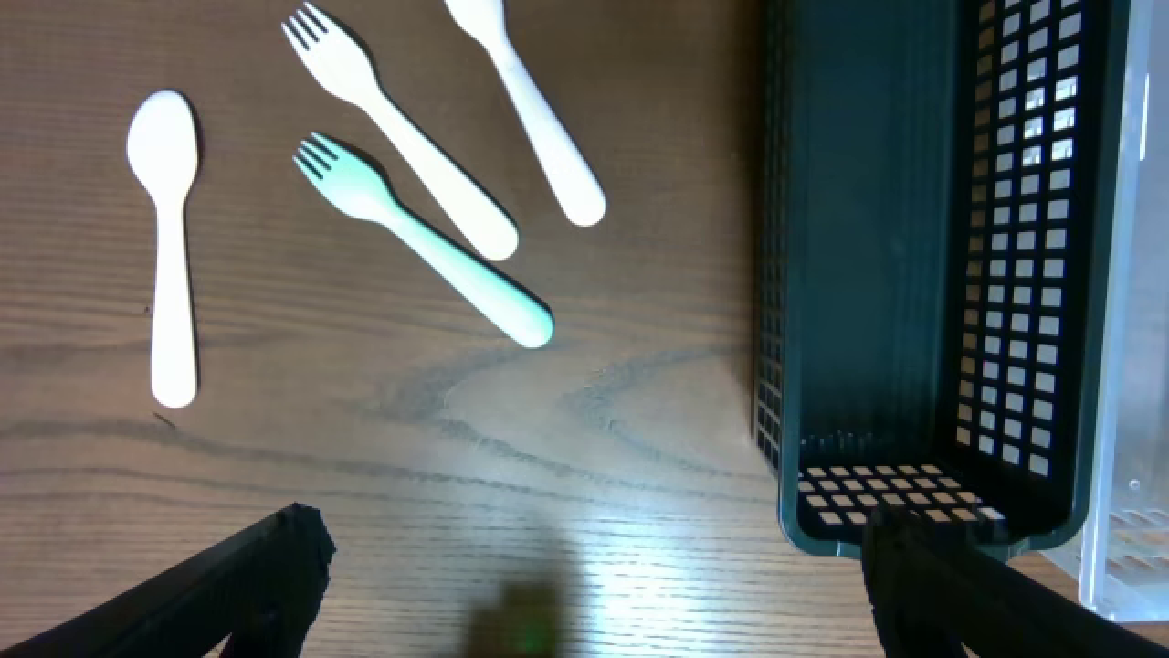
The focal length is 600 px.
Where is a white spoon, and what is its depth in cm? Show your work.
Pixel: (159, 143)
Edge pixels: (156, 93), (189, 403)
Size in the image = sqrt((189 - 156)^2 + (403 - 93)^2) = 312 px
Actual size: about 15.8 cm
Distance from the camera = focal length * actual size / size in the image = 600 * 15.8 / 312 = 30.4 cm
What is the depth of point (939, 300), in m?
0.314
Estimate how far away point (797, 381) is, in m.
0.228
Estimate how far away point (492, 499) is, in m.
0.322
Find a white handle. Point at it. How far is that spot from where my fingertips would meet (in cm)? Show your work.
Where the fingertips would meet: pixel (583, 540), depth: about 9.5 cm
White handle: pixel (472, 211), depth: about 30.2 cm
Forward = object depth - fingertip depth = 30.2 - 9.5 = 20.7 cm
Right of the fingertips: about -5.9 cm
Down from the fingertips: about -9.4 cm
Total distance = sqrt(forward^2 + right^2 + down^2) = sqrt(20.7^2 + (-5.9)^2 + (-9.4)^2) = 23.5 cm
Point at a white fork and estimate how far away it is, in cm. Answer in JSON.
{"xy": [335, 57], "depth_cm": 29.1}
